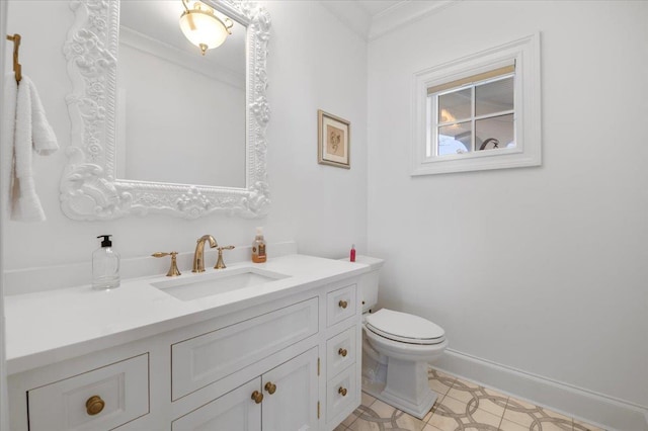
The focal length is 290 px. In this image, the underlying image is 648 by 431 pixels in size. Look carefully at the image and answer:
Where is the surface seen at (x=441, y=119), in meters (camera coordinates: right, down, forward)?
(0.88, -0.71, 2.17)

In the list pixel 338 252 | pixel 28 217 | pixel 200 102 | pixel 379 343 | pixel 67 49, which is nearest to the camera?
pixel 28 217

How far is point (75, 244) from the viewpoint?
1.04m

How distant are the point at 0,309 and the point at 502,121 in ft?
7.60

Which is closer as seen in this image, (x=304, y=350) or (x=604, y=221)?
(x=304, y=350)

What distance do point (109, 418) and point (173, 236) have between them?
740 mm

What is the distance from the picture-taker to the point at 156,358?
0.72 metres

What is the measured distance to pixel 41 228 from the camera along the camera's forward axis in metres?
0.97

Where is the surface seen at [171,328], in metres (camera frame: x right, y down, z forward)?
(-0.38, 0.28, 0.73)

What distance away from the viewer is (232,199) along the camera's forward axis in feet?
4.83

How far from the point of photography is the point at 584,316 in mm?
1594

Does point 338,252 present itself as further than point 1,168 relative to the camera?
Yes

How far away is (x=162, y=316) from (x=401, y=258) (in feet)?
5.98

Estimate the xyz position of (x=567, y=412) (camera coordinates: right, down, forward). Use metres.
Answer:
(1.35, 1.09, 1.62)

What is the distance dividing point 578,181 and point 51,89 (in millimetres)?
2406

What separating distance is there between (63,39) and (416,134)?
196cm

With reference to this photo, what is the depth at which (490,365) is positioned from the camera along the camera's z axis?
73.7 inches

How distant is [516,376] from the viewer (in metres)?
1.78

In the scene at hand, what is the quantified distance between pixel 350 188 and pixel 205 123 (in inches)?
47.4

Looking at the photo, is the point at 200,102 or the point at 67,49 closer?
the point at 67,49

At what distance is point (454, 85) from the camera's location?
6.69 feet

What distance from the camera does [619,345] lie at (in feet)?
4.94

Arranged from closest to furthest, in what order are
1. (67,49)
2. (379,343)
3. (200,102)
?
(67,49), (200,102), (379,343)
